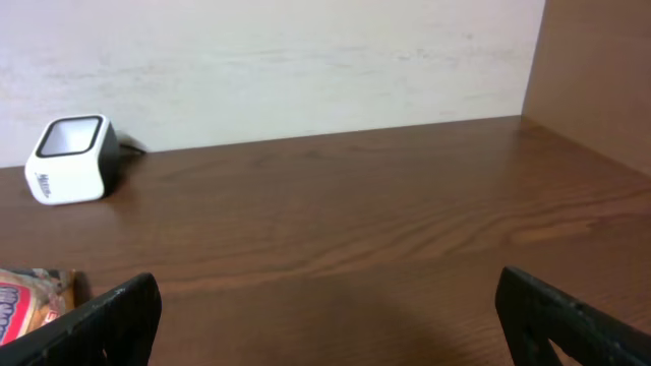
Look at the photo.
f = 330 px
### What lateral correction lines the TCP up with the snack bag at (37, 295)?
From here, 0.219 metres left.

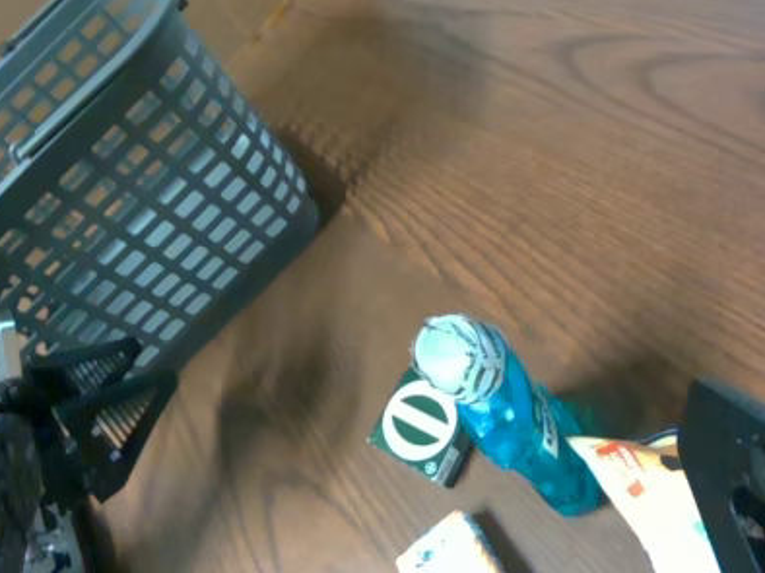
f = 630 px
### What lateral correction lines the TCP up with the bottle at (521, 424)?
From here, 0.085 metres right.

